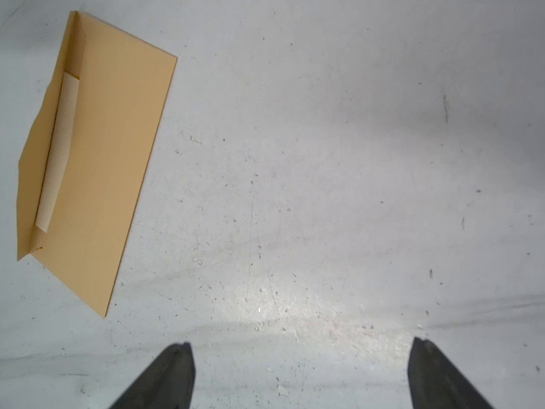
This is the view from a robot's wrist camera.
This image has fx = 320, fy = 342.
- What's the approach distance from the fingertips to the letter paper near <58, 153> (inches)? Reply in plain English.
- Along the gripper's pointing direction, the letter paper near <58, 153> lies ahead of the fingertips by 7.7 inches.
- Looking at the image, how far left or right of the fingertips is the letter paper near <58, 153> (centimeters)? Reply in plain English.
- With respect to the gripper tips, the lateral displacement of the letter paper near <58, 153> is 21.5 centimeters left.
